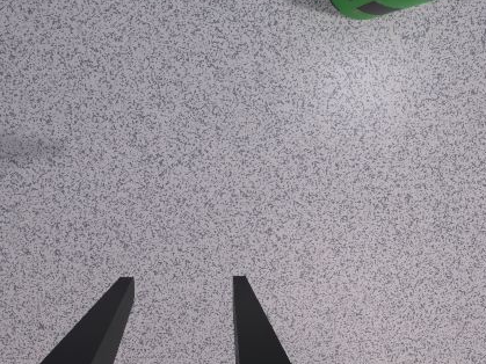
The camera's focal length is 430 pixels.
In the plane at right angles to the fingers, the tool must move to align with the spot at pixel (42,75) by 13.2 cm to the left and 5.9 cm up.
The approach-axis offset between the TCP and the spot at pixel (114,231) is 23.9 cm.
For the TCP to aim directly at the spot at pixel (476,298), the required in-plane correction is 25.1 cm to the right and 14.8 cm down.
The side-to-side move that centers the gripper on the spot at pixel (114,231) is 8.1 cm to the left.
